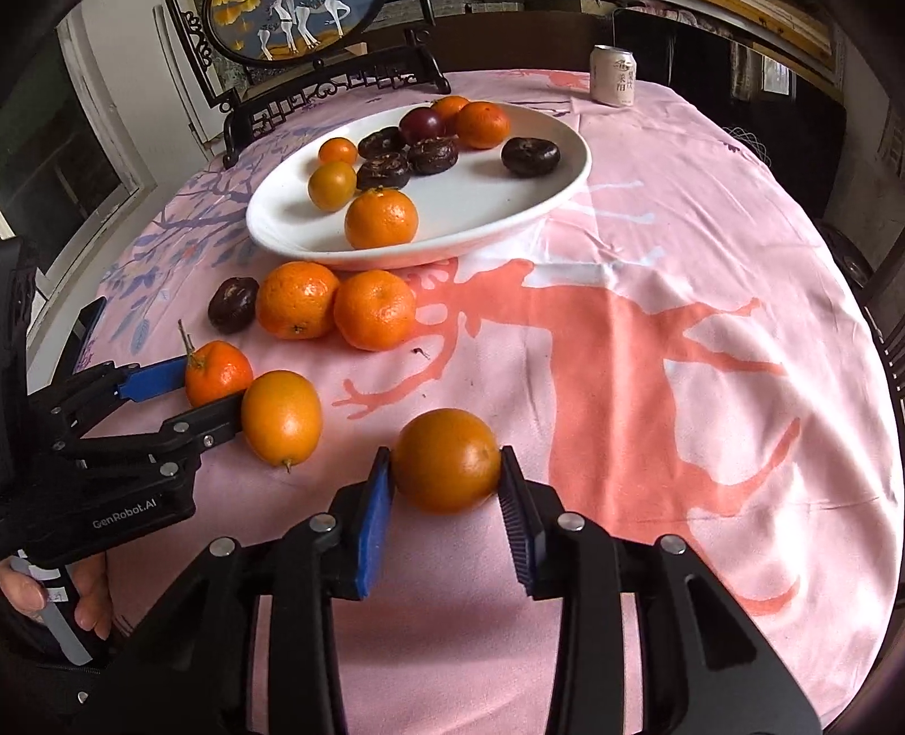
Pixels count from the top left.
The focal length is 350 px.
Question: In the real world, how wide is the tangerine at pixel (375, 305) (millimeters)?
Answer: 37

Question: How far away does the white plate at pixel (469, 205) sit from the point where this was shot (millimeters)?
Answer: 208

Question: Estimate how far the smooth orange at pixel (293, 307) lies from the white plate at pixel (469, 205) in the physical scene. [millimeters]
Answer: 131

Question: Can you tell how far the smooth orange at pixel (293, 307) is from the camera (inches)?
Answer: 5.7

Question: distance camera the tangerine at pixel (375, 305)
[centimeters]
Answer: 14.5

